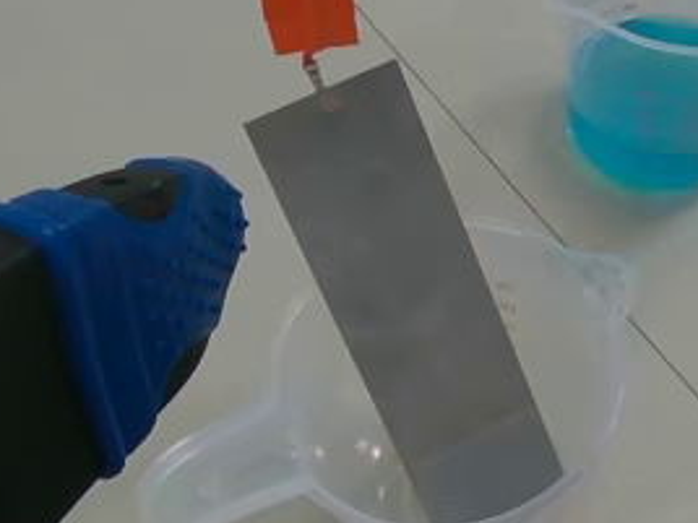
Between the plate at (399, 284) and the spot at pixel (425, 92), the lens is nearest to the plate at (399, 284).
The spot at pixel (165, 40) lies at a distance from the plate at (399, 284) of about 22.8cm.
The spot at pixel (334, 402) is at a depth of 32.4cm.
The image puts the spot at pixel (316, 222) at a depth of 28.1cm.
Along the depth axis, the spot at pixel (105, 14) lies beyond the spot at pixel (230, 506) by 21.2cm.
